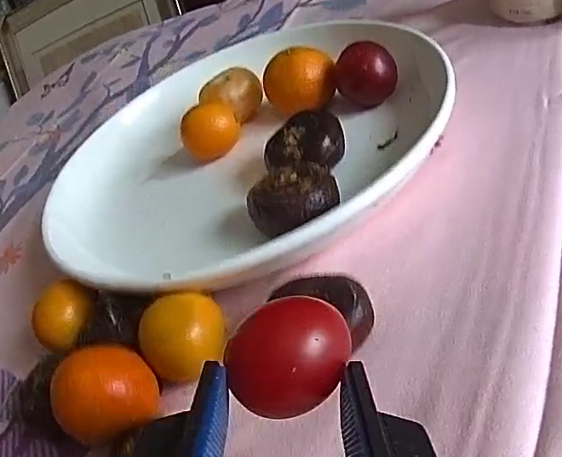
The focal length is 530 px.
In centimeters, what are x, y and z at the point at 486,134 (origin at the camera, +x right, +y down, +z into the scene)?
(10.8, -5.0, 26.0)

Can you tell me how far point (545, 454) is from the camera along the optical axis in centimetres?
13.6

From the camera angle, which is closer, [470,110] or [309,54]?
[470,110]

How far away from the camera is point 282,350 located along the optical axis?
11.6 cm

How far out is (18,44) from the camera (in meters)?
1.36

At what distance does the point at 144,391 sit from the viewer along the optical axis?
191 mm

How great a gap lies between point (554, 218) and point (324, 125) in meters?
0.12

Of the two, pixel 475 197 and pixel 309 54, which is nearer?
pixel 475 197

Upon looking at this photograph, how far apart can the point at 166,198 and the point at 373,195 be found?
6.14 inches

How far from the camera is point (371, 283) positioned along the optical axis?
8.69 inches

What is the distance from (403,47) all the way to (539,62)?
0.09m

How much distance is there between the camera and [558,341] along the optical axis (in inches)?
6.39

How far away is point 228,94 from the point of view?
33.3 centimetres

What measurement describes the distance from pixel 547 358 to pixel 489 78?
0.652 feet

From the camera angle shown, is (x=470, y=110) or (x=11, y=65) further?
(x=11, y=65)

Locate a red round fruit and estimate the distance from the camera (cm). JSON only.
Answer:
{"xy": [289, 356], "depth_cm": 11.5}

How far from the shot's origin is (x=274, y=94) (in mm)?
318

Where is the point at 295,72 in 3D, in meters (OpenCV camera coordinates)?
(0.009, -0.094, 0.307)
